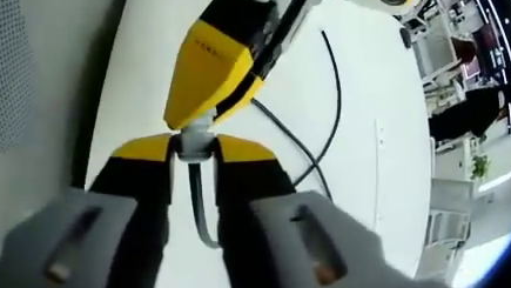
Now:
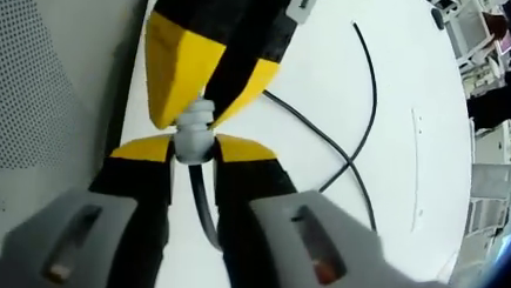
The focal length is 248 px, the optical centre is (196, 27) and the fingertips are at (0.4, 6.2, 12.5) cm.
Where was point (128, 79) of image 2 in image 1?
[103, 67]
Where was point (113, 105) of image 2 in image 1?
[86, 89]
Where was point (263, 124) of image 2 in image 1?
[242, 124]
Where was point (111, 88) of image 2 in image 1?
[84, 73]
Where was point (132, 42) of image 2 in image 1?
[107, 31]
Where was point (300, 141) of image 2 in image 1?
[272, 141]
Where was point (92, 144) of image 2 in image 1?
[66, 129]
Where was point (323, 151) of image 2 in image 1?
[292, 151]
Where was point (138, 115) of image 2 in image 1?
[112, 103]
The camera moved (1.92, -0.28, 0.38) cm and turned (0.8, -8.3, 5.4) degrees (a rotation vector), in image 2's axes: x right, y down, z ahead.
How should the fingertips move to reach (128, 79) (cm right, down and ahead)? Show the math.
Match in image 1: (103, 67)
Lens distortion: too large to triangulate
Depth ≈ 27.7 cm
Right of the camera ≈ -7.9 cm
Down from the camera ≈ 6.1 cm
From the fingertips = (right, down, depth) - fingertips = (-7.9, 6.1, 27.7) - (0.4, 6.2, 12.5) = (-8.3, -0.1, 15.2) cm
Between the fingers? no
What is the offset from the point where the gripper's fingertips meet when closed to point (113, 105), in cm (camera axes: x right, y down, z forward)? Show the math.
Match in image 1: (86, 89)
Lens distortion: too large to triangulate
Depth ≈ 25.3 cm
Right of the camera ≈ -9.2 cm
Down from the camera ≈ 8.6 cm
From the fingertips = (right, down, depth) - fingertips = (-9.2, 8.6, 25.3) - (0.4, 6.2, 12.5) = (-9.6, 2.4, 12.8) cm
Between the fingers? no
